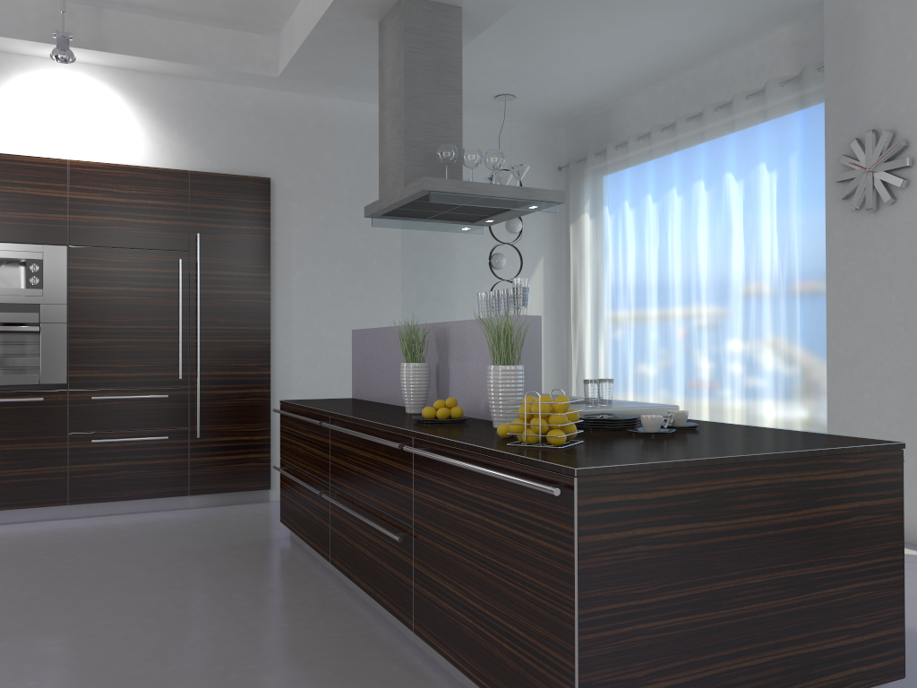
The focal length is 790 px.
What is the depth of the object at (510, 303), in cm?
338.9
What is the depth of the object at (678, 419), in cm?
308.0
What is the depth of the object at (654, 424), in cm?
285.7
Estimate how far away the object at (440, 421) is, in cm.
341.0
